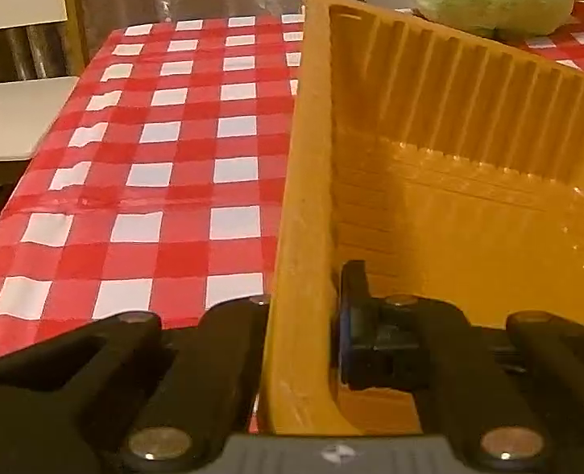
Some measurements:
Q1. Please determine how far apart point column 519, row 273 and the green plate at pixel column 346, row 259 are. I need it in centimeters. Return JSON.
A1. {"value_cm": null}

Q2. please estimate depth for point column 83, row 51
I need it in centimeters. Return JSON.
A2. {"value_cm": 136}

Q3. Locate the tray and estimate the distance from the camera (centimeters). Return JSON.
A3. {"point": [482, 171], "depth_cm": 30}

